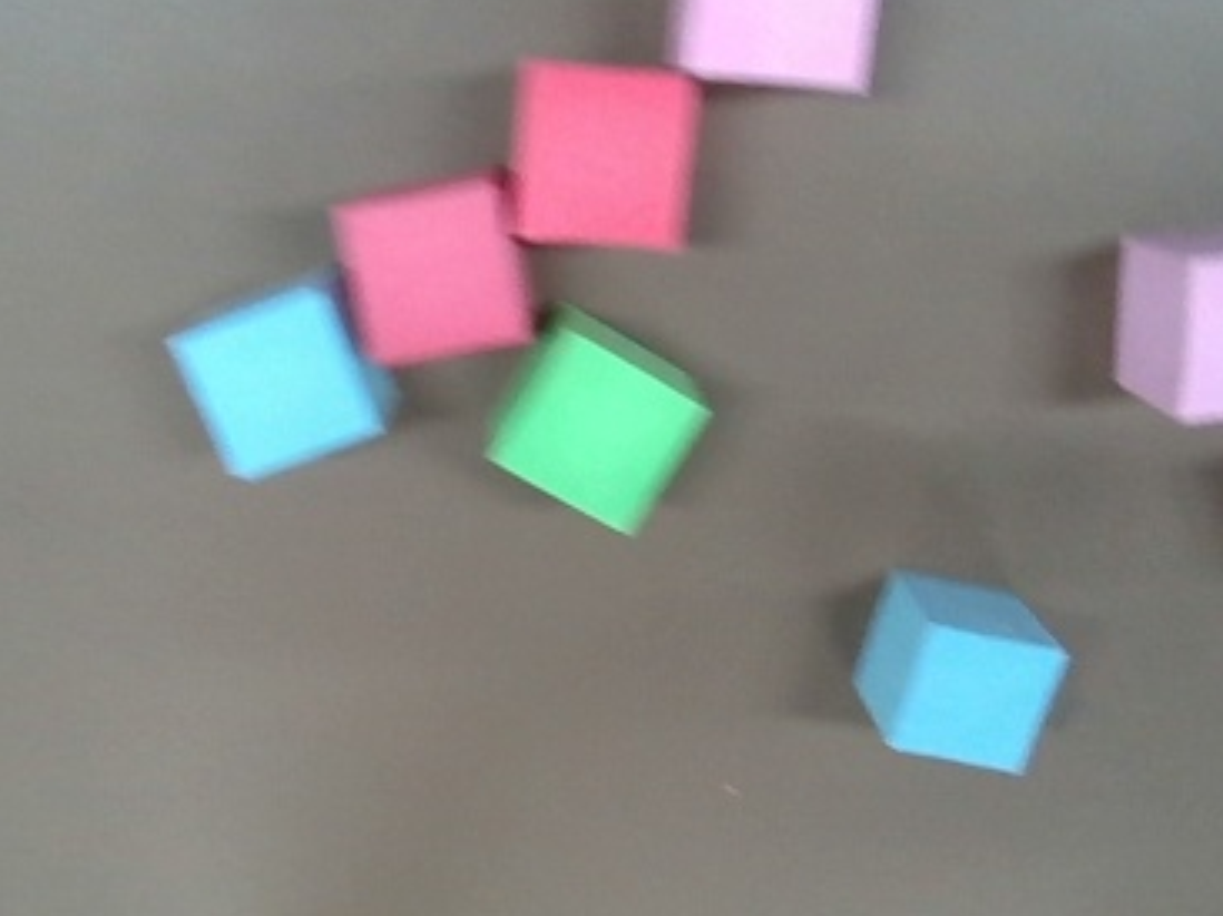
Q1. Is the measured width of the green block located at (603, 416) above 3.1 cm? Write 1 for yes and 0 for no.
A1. 1

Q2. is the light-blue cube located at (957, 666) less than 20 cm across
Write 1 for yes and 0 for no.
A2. 1

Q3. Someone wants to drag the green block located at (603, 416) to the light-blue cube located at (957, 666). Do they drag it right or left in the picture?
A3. right

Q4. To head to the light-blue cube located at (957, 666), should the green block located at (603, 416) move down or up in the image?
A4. down

